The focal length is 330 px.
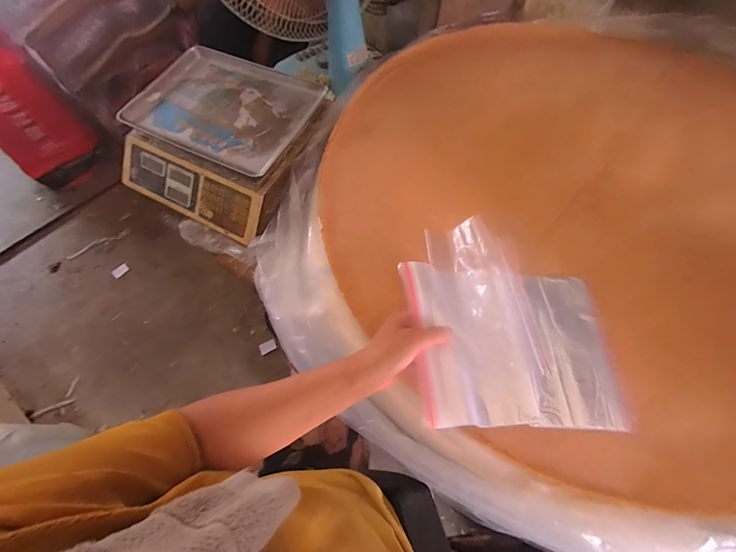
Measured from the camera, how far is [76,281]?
1.115 m

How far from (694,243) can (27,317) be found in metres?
1.710

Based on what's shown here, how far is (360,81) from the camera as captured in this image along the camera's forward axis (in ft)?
2.077

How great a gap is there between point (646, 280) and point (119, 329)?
1.311 m

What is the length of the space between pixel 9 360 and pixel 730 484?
5.272 ft

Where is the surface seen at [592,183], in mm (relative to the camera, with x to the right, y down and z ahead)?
(370, -152, 538)

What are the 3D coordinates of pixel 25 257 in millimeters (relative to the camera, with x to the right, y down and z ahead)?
(-1223, -65, 1164)

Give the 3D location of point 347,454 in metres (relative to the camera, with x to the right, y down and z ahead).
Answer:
(-0.033, 0.279, 0.508)

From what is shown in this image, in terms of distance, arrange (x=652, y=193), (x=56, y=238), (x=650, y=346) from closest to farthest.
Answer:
(x=650, y=346) → (x=652, y=193) → (x=56, y=238)

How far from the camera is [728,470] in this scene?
32.9 centimetres

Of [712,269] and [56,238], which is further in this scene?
[56,238]

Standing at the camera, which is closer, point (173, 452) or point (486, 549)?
point (173, 452)

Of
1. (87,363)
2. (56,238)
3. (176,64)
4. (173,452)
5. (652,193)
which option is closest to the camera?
(173,452)

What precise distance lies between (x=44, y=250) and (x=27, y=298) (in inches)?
6.97

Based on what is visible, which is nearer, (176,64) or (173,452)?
(173,452)

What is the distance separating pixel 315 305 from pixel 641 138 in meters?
0.604

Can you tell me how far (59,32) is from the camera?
1057mm

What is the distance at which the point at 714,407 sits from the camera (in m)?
0.355

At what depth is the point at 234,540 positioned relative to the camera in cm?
16.7

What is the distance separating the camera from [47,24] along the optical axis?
1.006 metres

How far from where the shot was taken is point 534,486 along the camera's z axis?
0.385 meters

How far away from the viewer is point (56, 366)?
0.982 metres

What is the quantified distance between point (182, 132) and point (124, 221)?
869mm
